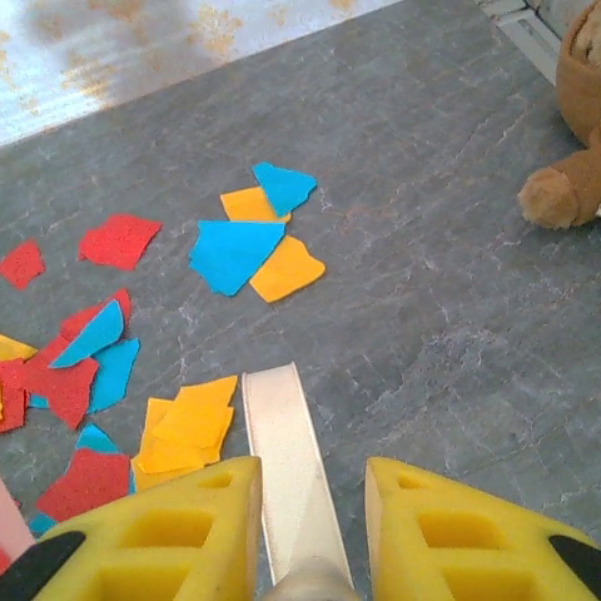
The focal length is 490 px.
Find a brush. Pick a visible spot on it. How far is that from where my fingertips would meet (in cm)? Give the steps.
Where the fingertips would meet: pixel (317, 480), depth ≈ 9.3 cm
Brush: pixel (279, 420), depth ≈ 16.8 cm
Forward = object depth - fingertip depth = 16.8 - 9.3 = 7.5 cm
Right of the fingertips ≈ -1.3 cm
Down from the fingertips ≈ 0.7 cm
Straight-line distance = √(forward² + right² + down²) = √(7.5² + (-1.3)² + 0.7²) = 7.6 cm
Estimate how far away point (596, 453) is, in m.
0.272
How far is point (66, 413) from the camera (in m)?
0.353
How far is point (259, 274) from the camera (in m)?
0.380
